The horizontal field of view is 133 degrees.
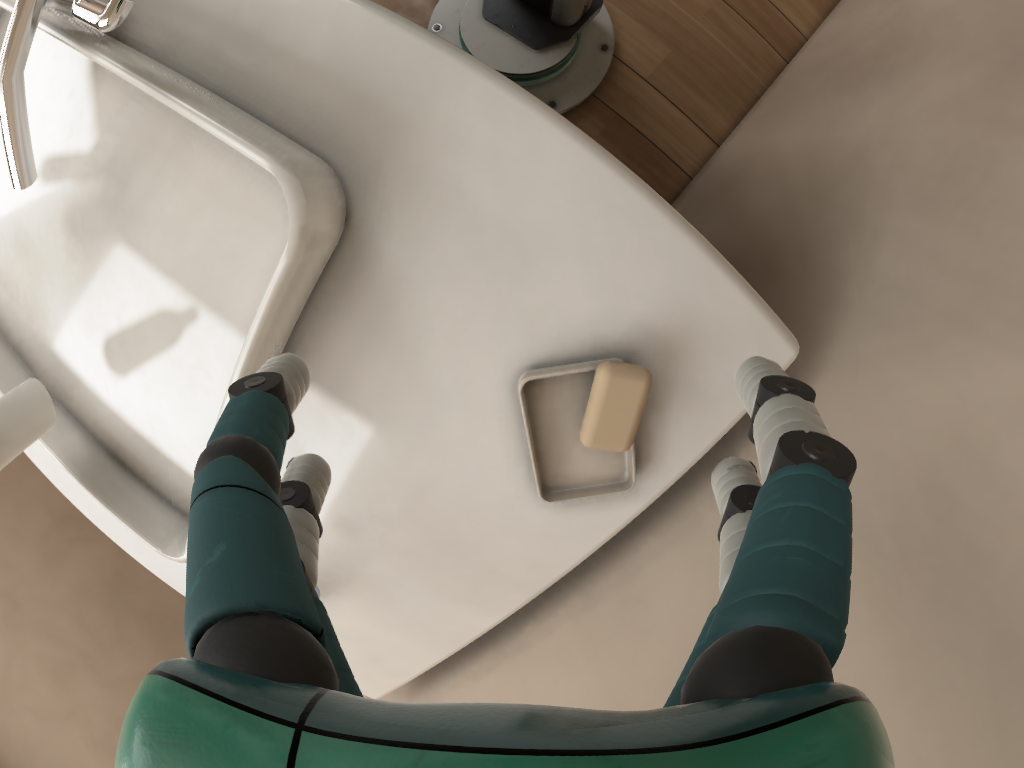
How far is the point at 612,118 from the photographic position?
1.001 meters

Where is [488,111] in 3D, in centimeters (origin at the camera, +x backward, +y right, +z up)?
(-27.4, -1.7, 19.5)

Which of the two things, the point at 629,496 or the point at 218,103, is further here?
the point at 629,496

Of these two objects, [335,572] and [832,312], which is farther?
[335,572]

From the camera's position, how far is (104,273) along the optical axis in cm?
32.4

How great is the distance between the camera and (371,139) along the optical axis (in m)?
0.283

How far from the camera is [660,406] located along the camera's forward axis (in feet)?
1.215

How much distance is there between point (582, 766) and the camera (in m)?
0.023

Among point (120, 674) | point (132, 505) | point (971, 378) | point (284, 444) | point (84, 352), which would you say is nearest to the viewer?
point (284, 444)

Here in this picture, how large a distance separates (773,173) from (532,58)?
59.2cm

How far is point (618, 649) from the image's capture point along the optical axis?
0.394m

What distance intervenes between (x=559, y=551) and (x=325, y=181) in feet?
1.346

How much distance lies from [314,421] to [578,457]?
0.814 ft

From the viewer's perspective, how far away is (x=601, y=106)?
0.988 m

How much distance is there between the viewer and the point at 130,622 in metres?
1.504

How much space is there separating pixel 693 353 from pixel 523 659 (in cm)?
44.5

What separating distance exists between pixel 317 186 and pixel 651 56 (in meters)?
1.110

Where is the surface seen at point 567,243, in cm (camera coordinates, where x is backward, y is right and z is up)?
(-31.5, 4.1, 10.4)

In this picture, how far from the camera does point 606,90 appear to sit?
0.968 metres

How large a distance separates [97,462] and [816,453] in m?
0.708

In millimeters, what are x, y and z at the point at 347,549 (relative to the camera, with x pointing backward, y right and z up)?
(-461, -189, -190)

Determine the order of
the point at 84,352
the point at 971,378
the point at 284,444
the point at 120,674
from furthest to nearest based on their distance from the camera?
the point at 120,674, the point at 84,352, the point at 971,378, the point at 284,444

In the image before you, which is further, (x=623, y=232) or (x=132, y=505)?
(x=132, y=505)
